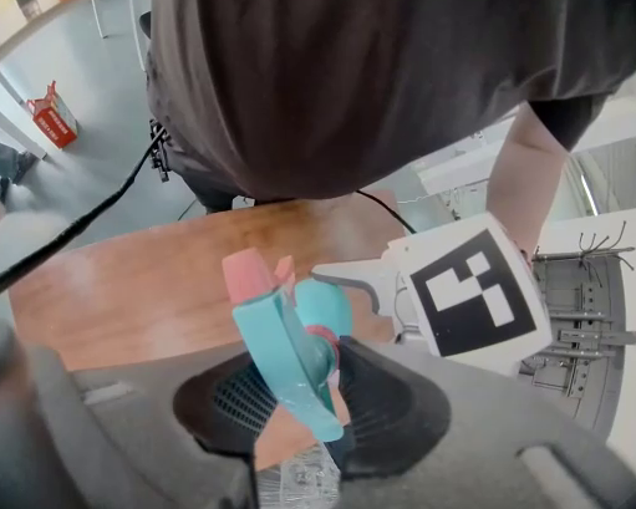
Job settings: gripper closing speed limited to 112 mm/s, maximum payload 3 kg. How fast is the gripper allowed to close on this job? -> At most 112 mm/s.
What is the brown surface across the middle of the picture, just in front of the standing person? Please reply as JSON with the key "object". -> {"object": "table top"}
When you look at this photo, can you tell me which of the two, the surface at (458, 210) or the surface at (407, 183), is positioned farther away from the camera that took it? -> surface at (458, 210)
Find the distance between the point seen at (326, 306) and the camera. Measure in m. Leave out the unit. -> 0.187
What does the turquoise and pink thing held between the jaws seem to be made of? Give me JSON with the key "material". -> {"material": "plastic"}
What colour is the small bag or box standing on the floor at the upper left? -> It is mostly red.
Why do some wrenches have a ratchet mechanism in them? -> A ratchet lets you keep turning a fastener one way by swinging the handle back and forth, without lifting the tool off each time.
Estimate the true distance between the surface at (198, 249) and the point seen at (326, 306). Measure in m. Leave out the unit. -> 0.252
